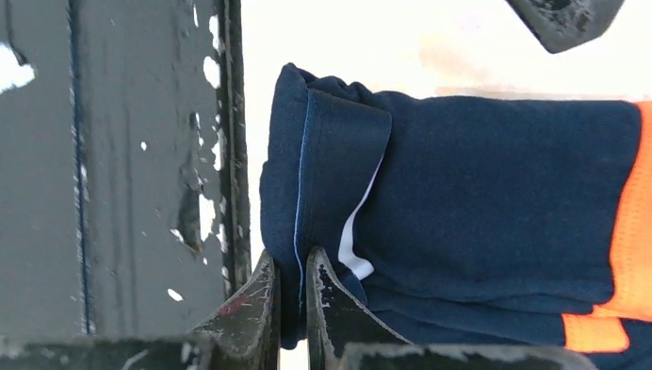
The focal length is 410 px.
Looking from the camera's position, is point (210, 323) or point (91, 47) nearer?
point (210, 323)

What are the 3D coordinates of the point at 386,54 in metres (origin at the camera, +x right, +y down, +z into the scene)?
(0.024, -0.053, 0.168)

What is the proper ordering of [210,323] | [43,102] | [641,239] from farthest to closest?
[43,102], [641,239], [210,323]

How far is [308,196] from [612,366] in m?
0.129

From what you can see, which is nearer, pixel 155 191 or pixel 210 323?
pixel 210 323

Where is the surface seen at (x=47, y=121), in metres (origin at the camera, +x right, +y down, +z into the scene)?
(-0.117, -0.027, 0.166)

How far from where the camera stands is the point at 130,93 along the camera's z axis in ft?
0.553

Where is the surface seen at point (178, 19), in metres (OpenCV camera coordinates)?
(-0.061, -0.068, 0.168)

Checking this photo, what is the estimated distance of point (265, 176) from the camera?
135 mm

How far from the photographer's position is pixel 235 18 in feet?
0.557

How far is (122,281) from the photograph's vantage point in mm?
169

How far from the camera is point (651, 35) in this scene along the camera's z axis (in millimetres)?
164

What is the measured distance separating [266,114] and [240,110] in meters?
0.011

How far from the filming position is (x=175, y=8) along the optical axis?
0.552 feet

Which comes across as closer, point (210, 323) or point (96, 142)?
point (210, 323)

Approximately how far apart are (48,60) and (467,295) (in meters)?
0.192

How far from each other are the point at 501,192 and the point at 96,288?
16.8 cm

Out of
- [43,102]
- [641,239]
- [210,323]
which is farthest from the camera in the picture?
[43,102]

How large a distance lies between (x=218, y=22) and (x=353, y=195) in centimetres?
9.3

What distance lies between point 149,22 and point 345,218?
115 mm

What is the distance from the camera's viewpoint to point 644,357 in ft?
0.491

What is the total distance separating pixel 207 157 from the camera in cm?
16.9

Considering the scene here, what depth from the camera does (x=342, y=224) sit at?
0.479 ft
